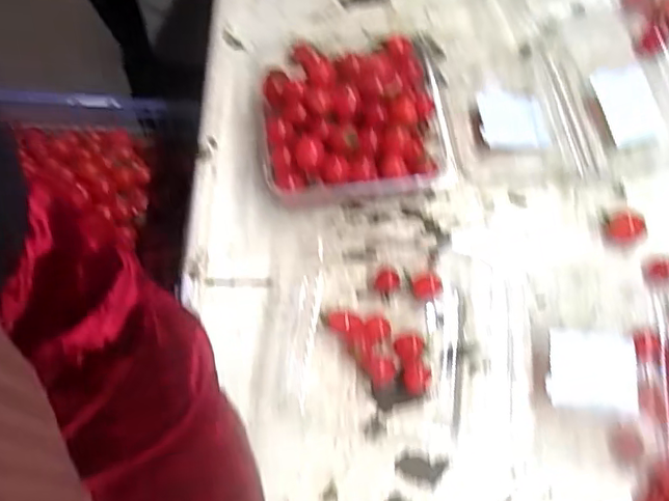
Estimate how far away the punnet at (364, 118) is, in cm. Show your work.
Edges: (259, 120), (441, 120)
Real size ~ 17.4 cm
Apparent size = 441 - 259 = 182 px
Focal length ~ 620 px
Distance = focal length * real size / apparent size = 620 * 17.4 / 182 = 59.3 cm
